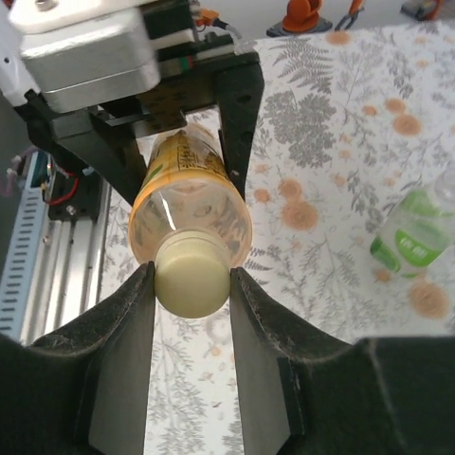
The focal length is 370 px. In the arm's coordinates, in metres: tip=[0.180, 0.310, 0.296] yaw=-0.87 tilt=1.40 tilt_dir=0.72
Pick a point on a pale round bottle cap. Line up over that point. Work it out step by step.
Pale round bottle cap: pixel (192, 258)
Where the gripper would land: (193, 273)
Error right in the picture ≈ 0.001 m
Error up in the picture ≈ 0.002 m
Picture right, in the arm's axes = (cos(yaw), sin(yaw)) = (cos(-0.87), sin(-0.87)) = (0.645, -0.764)
Picture up, in the arm's axes = (-sin(yaw), cos(yaw)) = (0.764, 0.645)
Move = error right · picture right + error up · picture up = 0.001 · (0.645, -0.764) + 0.002 · (0.764, 0.645) = (0.002, 0.001) m
Target = tip + move = (0.180, 0.310) + (0.002, 0.001) = (0.182, 0.311) m
Distance to move = √(0.002² + 0.001²) = 0.002 m
Lined up before moving (within 0.02 m)? 0.002 < 0.02, so yes
